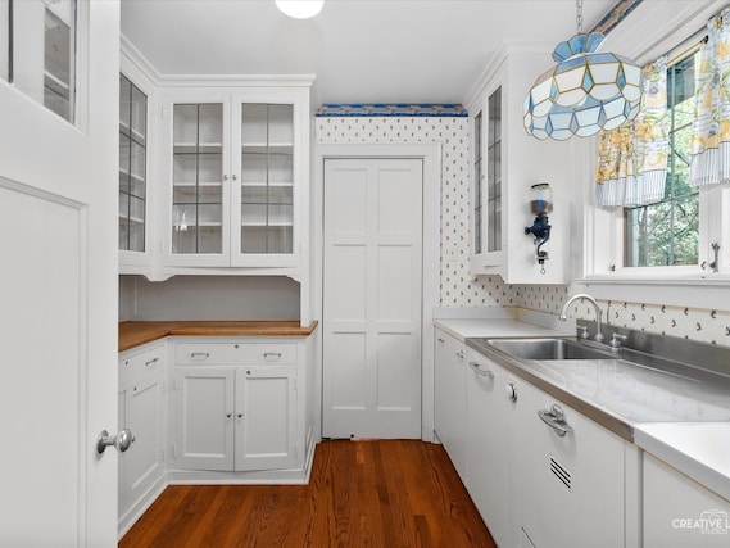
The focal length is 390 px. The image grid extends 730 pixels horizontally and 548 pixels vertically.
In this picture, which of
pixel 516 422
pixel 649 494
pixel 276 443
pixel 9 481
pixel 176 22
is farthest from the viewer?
pixel 276 443

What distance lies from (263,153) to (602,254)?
2.07 metres

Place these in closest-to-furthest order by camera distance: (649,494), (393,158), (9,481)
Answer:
(9,481) < (649,494) < (393,158)

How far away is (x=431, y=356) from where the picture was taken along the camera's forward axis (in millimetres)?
2961

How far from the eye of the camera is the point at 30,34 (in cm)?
57

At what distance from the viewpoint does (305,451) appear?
95.0 inches

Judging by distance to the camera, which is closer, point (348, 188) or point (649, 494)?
point (649, 494)

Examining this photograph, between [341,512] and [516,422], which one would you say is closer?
[516,422]

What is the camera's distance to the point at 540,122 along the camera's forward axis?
56.4 inches

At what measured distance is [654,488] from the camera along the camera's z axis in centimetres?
86

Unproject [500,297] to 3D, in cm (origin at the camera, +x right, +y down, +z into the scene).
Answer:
(103, 18, 298)

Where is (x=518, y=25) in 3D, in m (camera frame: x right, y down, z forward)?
(0.79, -1.28, 2.03)

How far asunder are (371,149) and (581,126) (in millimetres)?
1783

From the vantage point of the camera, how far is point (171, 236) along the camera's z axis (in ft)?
8.16

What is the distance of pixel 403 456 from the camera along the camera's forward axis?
8.92ft

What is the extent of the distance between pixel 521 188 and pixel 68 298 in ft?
7.11

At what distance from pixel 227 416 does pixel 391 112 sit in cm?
240

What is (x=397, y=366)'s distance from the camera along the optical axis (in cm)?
301

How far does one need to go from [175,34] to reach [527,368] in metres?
2.35

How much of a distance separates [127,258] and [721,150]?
2674 mm

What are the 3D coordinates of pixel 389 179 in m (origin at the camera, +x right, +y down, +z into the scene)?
(0.18, -0.73, 3.00)

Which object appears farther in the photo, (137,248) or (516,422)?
(137,248)

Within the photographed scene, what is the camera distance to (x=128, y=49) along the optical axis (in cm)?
213
